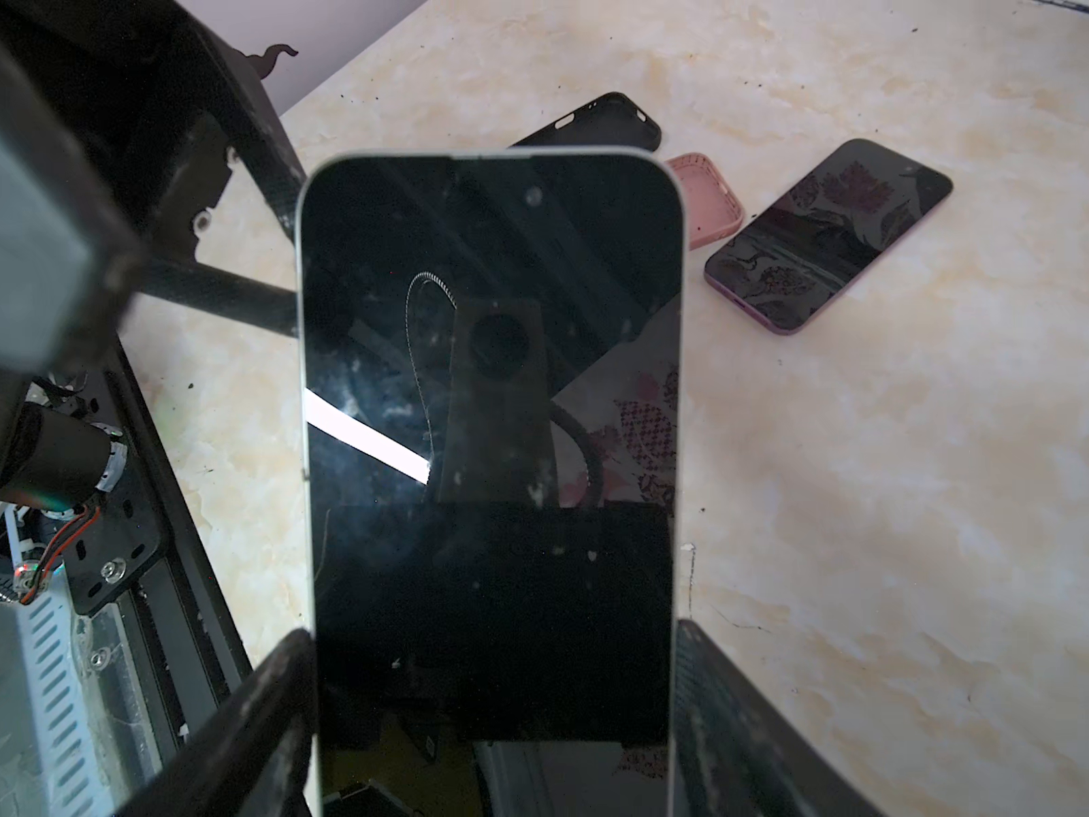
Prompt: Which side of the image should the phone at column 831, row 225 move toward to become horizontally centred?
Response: Left

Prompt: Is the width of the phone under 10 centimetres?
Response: Yep

